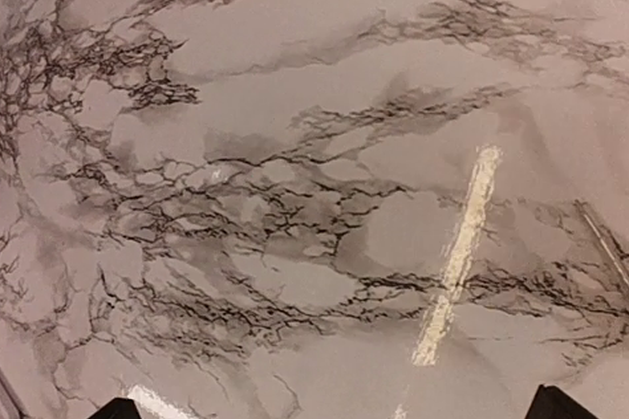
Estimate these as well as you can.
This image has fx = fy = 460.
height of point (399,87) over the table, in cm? 0 cm
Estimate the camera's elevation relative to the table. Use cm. 23 cm
